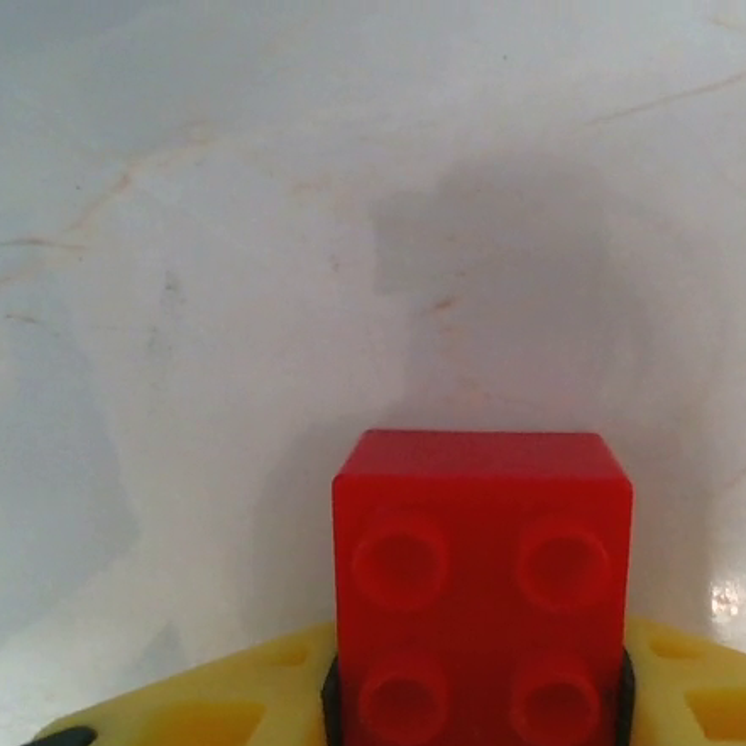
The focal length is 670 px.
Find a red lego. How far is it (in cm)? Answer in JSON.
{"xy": [484, 540], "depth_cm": 6.9}
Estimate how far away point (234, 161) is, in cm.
7.9
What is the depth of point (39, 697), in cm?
9.6
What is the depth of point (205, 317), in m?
0.083
